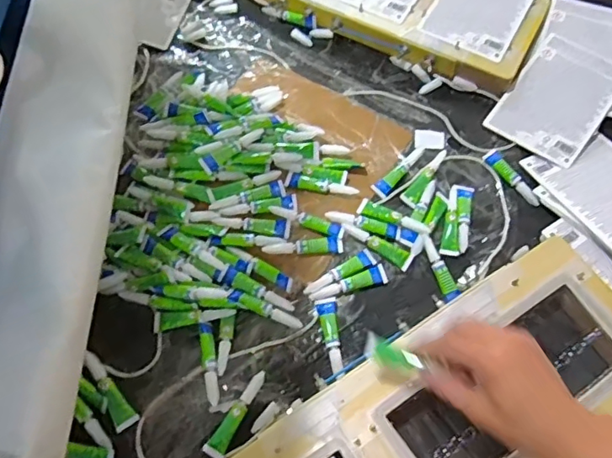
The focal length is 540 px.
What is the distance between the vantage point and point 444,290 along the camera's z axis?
0.558 m

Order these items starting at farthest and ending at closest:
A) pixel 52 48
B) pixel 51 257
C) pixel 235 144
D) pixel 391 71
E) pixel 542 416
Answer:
pixel 391 71 → pixel 235 144 → pixel 52 48 → pixel 51 257 → pixel 542 416

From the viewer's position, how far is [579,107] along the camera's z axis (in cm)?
63.5

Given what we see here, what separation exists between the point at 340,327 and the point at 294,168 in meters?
0.189

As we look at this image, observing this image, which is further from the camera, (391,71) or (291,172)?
(391,71)

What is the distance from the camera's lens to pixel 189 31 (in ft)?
2.416

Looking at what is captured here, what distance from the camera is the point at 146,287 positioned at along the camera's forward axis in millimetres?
553

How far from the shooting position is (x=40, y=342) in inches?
15.21

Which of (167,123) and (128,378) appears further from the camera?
(167,123)

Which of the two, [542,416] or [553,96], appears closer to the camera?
[542,416]

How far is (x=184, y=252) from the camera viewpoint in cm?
56.8

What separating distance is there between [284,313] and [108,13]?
32.3 cm

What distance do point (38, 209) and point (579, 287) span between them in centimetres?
48.2

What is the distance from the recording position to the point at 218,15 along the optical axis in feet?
2.465

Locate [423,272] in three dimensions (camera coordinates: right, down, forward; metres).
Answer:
(0.125, 0.046, 0.565)

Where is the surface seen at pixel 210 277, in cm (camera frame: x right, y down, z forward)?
(-9.7, 5.0, 56.4)

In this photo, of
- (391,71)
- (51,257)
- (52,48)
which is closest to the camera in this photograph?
(51,257)

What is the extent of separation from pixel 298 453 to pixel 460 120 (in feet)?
1.427

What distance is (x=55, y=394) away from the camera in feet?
1.258

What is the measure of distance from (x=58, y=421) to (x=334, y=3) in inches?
22.50

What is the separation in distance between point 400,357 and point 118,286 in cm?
29.5

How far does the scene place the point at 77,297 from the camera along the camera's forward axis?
41.3 centimetres

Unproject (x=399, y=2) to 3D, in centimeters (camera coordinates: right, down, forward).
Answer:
(12.3, -29.7, 70.0)
